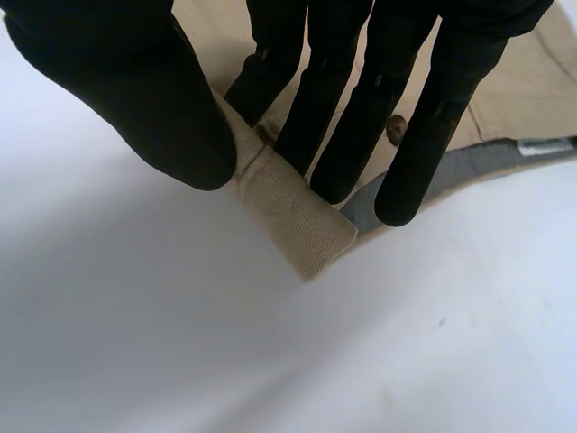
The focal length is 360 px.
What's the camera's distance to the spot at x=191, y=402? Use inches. The spot at x=191, y=402 sits about 6.1 in away.
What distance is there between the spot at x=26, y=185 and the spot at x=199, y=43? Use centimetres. Straight line: 10.8 cm.
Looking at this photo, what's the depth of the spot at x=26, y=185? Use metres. The depth is 0.155 m.
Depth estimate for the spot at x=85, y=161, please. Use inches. The depth is 6.5 in.
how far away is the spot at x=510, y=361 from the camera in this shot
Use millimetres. Maybe 214 mm.
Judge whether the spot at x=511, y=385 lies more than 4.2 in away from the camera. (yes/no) yes
